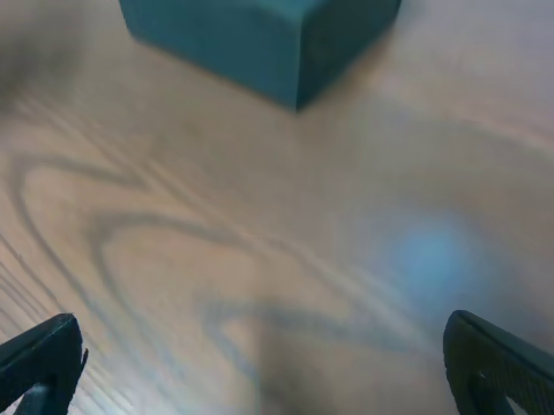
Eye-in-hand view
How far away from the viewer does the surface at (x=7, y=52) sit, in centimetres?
34.9
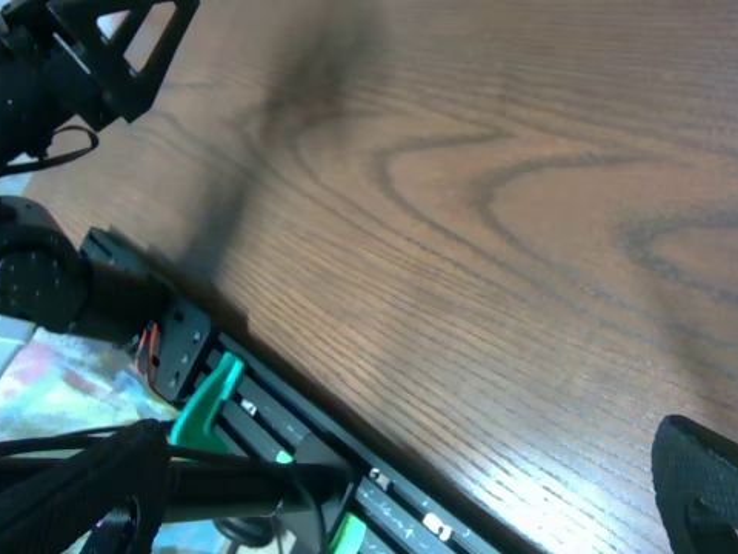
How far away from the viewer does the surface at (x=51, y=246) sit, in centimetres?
35.1
